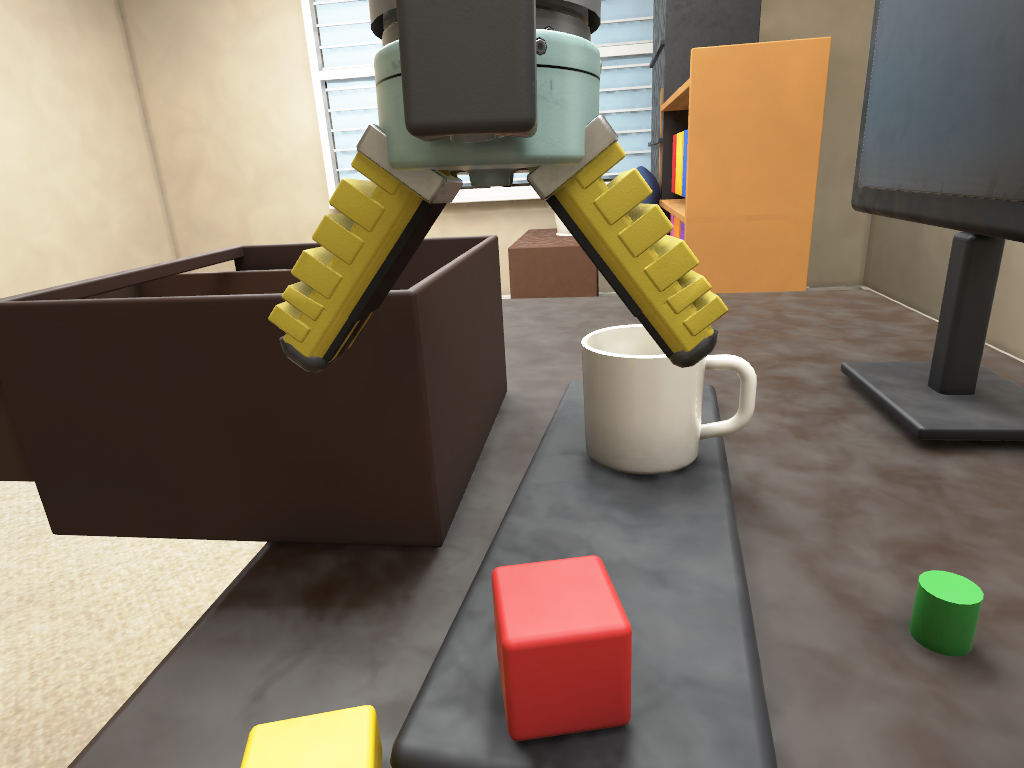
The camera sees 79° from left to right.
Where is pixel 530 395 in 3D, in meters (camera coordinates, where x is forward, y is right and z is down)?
(0.671, 0.020, 0.012)

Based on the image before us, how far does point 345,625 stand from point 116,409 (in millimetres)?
212

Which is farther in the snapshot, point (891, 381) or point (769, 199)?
point (769, 199)

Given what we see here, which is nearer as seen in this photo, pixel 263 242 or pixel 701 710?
pixel 701 710

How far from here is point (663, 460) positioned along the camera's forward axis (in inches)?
17.37

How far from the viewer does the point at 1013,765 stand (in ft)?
0.802

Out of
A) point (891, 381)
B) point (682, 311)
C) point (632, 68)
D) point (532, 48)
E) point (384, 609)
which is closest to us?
point (532, 48)

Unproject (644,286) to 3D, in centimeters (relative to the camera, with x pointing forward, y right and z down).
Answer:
(19.5, 4.1, -3.1)

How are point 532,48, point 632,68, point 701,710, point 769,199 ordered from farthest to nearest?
point 632,68 > point 769,199 > point 701,710 > point 532,48

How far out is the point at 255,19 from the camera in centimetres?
437.5

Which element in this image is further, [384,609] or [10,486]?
[10,486]

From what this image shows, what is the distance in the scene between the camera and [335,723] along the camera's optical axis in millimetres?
247

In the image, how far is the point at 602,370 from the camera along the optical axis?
433mm

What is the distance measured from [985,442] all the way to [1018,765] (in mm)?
340

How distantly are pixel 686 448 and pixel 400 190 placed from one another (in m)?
0.319

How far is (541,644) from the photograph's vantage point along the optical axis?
230 millimetres

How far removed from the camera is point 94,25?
4254 mm

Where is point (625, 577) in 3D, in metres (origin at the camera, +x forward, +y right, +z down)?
(0.340, 0.062, 0.106)

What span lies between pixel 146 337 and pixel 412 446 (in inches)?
6.98

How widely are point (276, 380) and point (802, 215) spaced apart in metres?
2.239

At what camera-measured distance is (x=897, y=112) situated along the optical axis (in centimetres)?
62.4

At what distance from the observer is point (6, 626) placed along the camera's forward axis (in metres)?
1.541

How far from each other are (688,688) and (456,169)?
0.753 feet
